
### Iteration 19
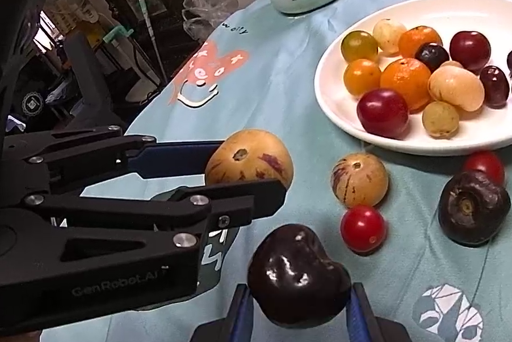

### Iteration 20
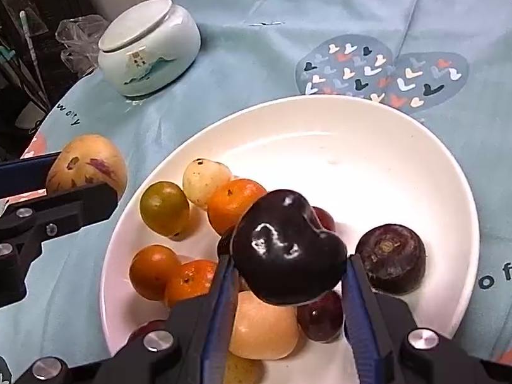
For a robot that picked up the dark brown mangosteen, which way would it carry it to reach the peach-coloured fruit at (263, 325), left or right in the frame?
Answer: Left
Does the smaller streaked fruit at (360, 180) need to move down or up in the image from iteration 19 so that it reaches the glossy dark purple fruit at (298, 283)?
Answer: Down
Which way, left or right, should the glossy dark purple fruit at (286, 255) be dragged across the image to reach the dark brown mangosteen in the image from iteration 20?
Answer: Right
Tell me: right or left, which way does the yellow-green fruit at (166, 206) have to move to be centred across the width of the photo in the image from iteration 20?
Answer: Right
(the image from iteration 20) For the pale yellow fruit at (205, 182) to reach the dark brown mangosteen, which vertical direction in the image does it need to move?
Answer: Down
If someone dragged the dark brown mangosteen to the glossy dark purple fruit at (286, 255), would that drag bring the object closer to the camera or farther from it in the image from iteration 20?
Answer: Closer
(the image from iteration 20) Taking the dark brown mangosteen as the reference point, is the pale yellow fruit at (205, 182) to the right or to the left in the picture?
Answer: Left
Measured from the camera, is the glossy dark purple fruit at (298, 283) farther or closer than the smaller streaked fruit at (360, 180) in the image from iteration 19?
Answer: Closer
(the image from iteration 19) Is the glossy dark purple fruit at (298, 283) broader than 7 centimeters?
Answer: No
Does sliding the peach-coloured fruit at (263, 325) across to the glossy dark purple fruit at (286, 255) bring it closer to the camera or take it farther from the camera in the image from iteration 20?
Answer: Closer
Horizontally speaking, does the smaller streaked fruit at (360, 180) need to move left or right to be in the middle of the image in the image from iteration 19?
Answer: Left
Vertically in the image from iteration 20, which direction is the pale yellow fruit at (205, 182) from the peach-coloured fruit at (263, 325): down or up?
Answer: Up
